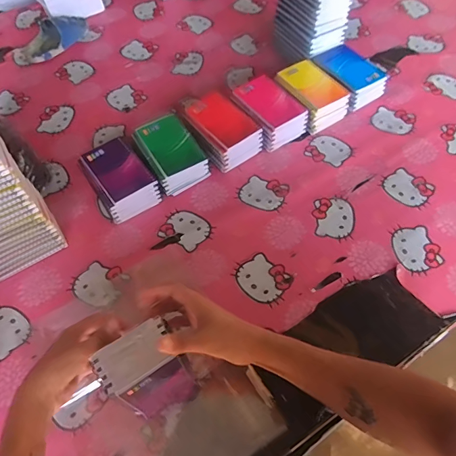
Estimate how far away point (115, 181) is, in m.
0.68
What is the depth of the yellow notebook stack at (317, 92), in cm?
80.6
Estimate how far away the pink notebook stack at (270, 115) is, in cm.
78.9
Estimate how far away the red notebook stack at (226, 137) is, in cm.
76.5
